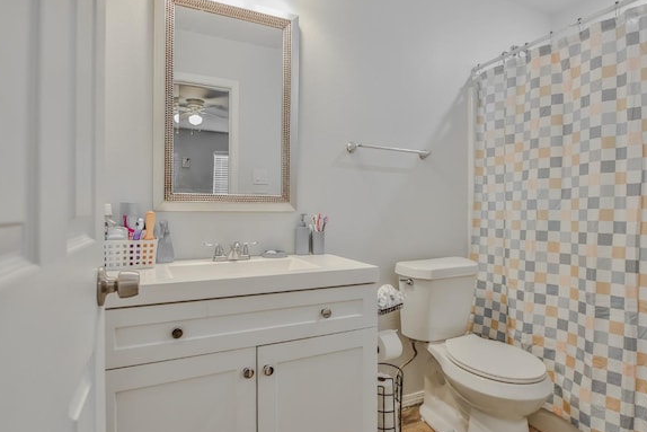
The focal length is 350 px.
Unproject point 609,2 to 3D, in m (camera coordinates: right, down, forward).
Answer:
(1.77, -1.32, 2.15)

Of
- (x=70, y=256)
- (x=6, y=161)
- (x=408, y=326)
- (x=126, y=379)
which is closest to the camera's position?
(x=6, y=161)

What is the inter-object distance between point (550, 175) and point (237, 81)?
1.57m

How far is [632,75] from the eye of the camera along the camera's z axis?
1.43 m

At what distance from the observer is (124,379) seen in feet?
3.33

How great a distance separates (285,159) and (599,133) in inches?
55.3

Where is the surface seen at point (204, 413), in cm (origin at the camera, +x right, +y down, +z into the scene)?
(-37, 61, 111)

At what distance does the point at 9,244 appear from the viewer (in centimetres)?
25

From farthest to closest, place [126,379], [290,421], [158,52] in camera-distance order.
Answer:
[158,52] > [290,421] > [126,379]

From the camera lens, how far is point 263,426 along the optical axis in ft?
3.86

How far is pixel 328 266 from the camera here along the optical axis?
54.3 inches

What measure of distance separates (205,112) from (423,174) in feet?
4.07

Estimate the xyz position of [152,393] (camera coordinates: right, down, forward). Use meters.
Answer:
(-0.50, 0.52, 1.05)

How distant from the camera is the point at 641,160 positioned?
1.40m

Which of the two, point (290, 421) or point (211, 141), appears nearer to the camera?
point (290, 421)

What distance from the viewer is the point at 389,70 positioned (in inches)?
77.6

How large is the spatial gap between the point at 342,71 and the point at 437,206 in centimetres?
96

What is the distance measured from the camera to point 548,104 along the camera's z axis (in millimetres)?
1741

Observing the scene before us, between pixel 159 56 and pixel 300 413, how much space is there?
1482mm

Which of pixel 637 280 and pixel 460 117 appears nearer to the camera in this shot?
pixel 637 280

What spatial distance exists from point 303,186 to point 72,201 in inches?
53.8

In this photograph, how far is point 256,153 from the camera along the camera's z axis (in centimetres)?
167

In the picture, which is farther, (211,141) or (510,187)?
(510,187)
